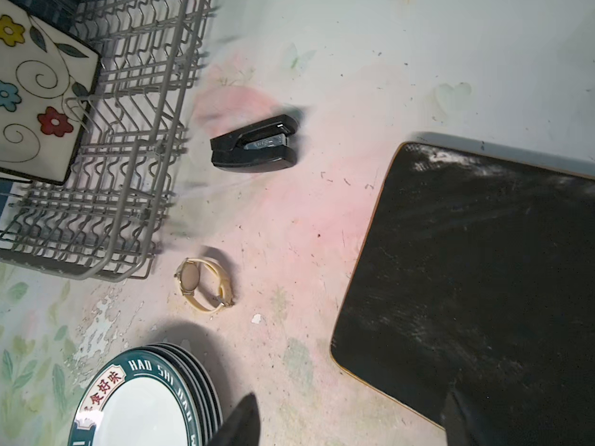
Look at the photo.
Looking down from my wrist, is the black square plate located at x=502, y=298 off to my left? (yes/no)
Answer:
no
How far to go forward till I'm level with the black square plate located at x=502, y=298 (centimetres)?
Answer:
Approximately 13.7 cm.
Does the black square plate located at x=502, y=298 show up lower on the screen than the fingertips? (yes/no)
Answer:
No.
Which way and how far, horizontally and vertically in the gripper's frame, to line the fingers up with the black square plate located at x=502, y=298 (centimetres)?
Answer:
Right by 12.1 cm / down by 7.2 cm.
